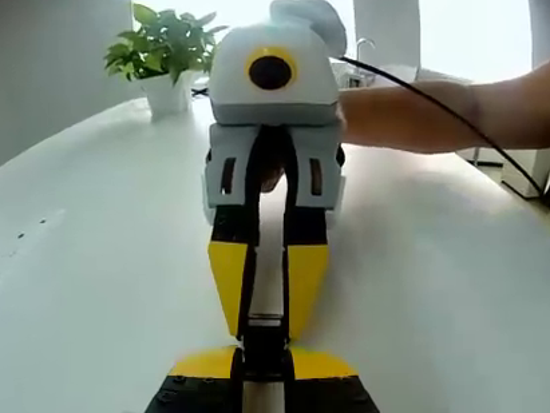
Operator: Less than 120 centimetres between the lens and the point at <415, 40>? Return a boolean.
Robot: false
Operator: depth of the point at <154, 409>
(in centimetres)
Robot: It's about 5.7 centimetres away.
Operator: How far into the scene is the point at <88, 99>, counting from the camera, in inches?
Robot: About 70.7 inches from the camera.
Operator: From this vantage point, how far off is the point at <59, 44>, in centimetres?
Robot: Close to 151.3 centimetres.
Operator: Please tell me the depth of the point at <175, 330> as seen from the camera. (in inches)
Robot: Looks like 5.8 inches.
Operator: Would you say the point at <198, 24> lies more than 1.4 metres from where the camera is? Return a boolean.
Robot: false
